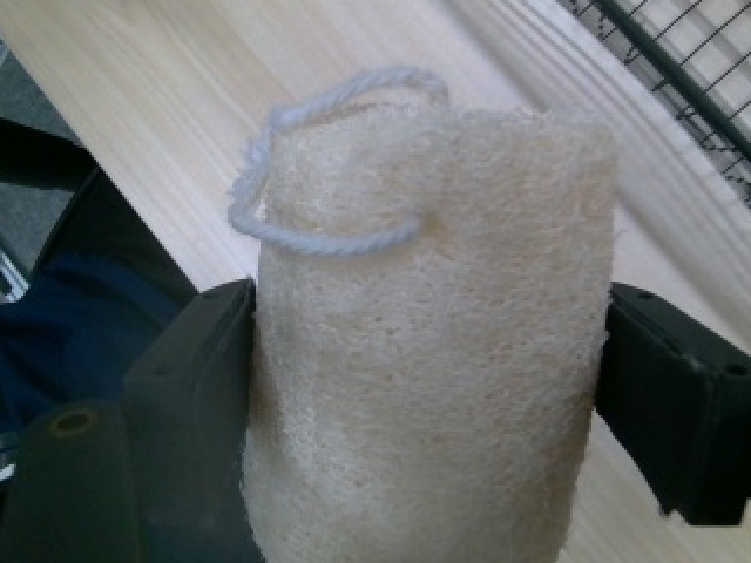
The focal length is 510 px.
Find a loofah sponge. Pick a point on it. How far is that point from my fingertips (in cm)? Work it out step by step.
Where the fingertips would meet: at (415, 310), depth ≈ 11.2 cm
Loofah sponge: at (432, 336), depth ≈ 7.2 cm
Forward = object depth − fingertip depth = 7.2 − 11.2 = -4.0 cm
Right of the fingertips ≈ -0.1 cm
Down from the fingertips ≈ 0.1 cm
Distance = √(forward² + right² + down²) = √((-4.0)² + (-0.1)² + 0.1²) = 4.0 cm
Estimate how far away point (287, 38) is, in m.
0.23
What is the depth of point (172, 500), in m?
0.07
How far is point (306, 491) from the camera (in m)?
0.08
